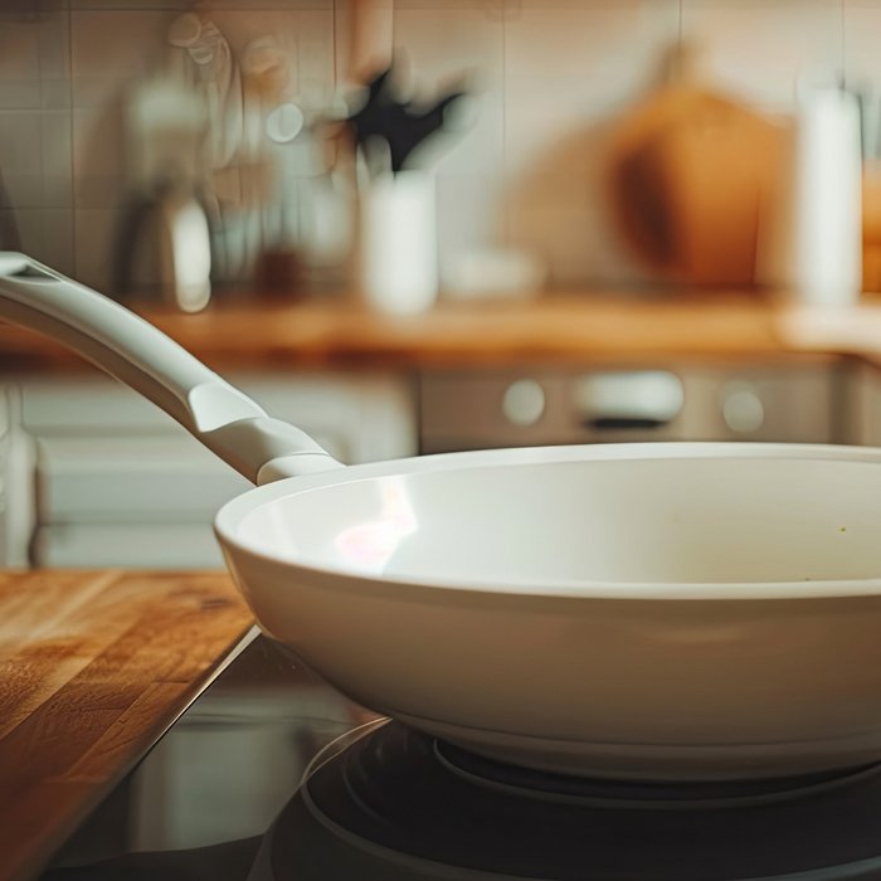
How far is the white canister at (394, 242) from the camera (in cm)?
205.5
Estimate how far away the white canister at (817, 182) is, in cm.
205.9
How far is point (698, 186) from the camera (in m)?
2.211
